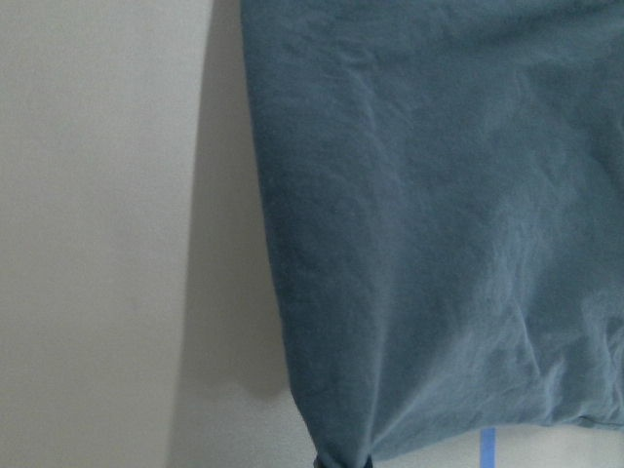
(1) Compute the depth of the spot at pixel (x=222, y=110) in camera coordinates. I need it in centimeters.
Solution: 20.4 centimeters from the camera.
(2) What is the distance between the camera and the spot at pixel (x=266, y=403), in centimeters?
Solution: 20.3 centimeters.
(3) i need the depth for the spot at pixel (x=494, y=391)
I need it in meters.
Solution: It's about 0.242 meters away.
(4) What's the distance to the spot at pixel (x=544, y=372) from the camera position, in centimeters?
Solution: 25.9 centimeters, roughly.
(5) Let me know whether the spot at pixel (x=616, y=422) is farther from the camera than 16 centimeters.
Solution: yes
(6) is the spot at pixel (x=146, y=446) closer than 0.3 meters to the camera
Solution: yes
